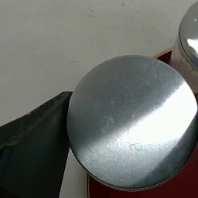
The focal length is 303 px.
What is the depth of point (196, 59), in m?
0.20
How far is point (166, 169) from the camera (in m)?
0.12
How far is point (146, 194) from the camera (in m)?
0.31
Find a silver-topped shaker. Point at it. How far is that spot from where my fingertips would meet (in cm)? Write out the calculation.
Where the fingertips would meet: at (134, 99), depth ~ 14.9 cm
Silver-topped shaker: at (132, 108), depth ~ 13.0 cm
Forward = object depth - fingertip depth = 13.0 - 14.9 = -1.9 cm
Right of the fingertips ~ 0.0 cm
Down from the fingertips ~ 0.2 cm
Total distance = sqrt(forward**2 + right**2 + down**2) = sqrt((-1.9)**2 + 0.0**2 + 0.2**2) = 1.9 cm
